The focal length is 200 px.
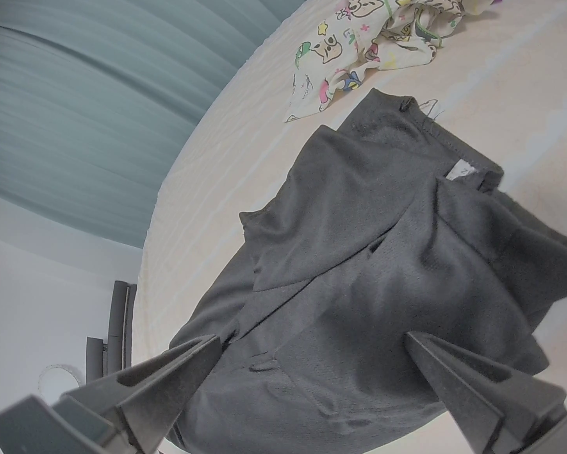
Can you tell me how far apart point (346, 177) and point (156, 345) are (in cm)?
58.5

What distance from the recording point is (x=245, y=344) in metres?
0.189

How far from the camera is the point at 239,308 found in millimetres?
215

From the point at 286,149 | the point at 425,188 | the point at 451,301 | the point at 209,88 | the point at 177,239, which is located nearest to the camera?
the point at 451,301

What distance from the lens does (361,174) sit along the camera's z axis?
5.95 inches

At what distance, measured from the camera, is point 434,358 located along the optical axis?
0.175 feet

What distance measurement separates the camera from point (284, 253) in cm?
19.1

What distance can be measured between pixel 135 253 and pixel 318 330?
2811 mm

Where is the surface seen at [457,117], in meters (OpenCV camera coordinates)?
(0.127, -0.085, 0.107)

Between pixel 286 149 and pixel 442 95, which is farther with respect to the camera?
pixel 286 149

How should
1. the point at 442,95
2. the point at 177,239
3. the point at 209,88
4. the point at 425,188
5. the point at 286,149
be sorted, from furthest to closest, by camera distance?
the point at 209,88 > the point at 177,239 > the point at 286,149 > the point at 442,95 > the point at 425,188

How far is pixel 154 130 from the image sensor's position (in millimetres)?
1365

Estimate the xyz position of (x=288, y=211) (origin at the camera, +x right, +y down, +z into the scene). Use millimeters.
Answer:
(5, -14, 190)

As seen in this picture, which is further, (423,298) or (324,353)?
(324,353)

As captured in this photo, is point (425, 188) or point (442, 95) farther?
point (442, 95)

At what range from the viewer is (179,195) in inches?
26.70

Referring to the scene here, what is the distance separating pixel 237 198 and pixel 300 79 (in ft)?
0.674

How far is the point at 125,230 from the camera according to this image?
204.3 centimetres

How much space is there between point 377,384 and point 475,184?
12.1 centimetres

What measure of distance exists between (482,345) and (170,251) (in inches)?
24.81

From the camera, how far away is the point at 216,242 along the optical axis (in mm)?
317

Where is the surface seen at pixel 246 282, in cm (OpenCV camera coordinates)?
(-4.1, 6.1, 21.9)
